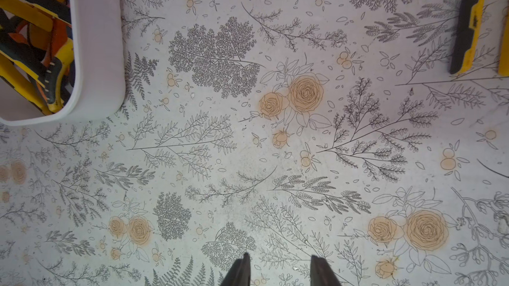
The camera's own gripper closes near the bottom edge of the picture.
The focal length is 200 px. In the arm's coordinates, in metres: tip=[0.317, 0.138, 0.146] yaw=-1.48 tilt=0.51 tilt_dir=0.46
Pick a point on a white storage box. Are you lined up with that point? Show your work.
White storage box: pixel (98, 92)
Where the gripper would land: (302, 207)
Error right in the picture ≈ -0.257 m
Error up in the picture ≈ 0.130 m
Picture right, in the arm's axes = (cos(yaw), sin(yaw)) = (cos(-1.48), sin(-1.48)) = (0.091, -0.996)
Picture up, in the arm's axes = (-sin(yaw), cos(yaw)) = (0.996, 0.091)
Move = error right · picture right + error up · picture up = -0.257 · (0.091, -0.996) + 0.130 · (0.996, 0.091) = (0.106, 0.268) m
Target = tip + move = (0.317, 0.138) + (0.106, 0.268) = (0.423, 0.406) m
Length of the move = √(0.106² + 0.268²) = 0.288 m
Lined up (within 0.02 m)? 0.288 ≥ 0.02, so no
